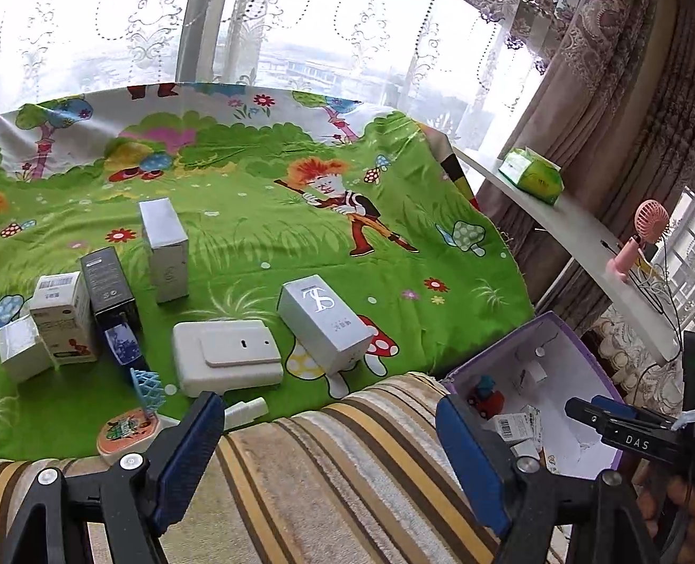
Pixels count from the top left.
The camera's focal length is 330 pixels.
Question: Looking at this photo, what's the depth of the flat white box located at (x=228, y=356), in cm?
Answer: 23.2 cm

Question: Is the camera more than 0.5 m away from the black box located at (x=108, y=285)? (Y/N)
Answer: N

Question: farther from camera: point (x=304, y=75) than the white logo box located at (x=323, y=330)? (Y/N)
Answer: Y

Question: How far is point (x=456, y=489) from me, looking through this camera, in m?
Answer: 0.147 m

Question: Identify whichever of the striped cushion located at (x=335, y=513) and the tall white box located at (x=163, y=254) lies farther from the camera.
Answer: the tall white box

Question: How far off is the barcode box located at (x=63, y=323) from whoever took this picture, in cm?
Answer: 16.9 cm

